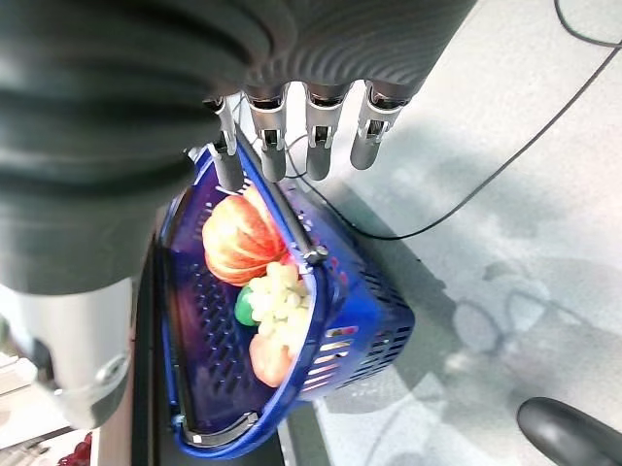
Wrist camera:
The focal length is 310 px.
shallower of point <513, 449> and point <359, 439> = Point <513, 449>.
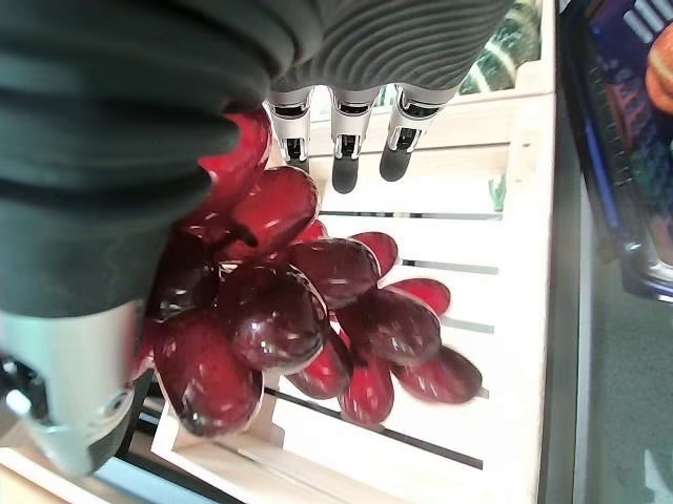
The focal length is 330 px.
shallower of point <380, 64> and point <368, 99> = Point <380, 64>.
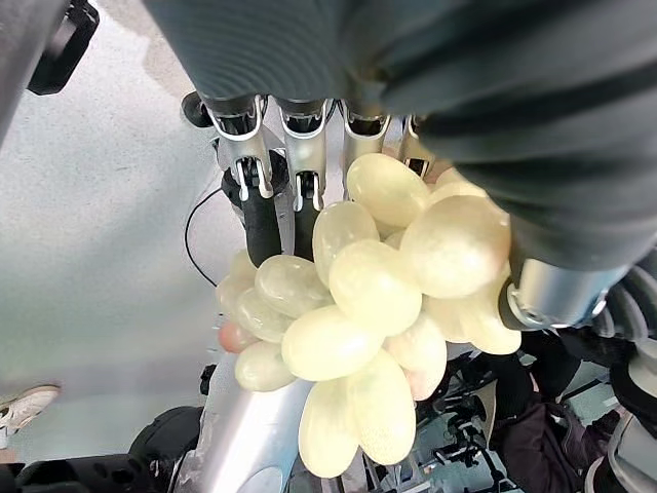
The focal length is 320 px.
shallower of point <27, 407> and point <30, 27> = Point <30, 27>.
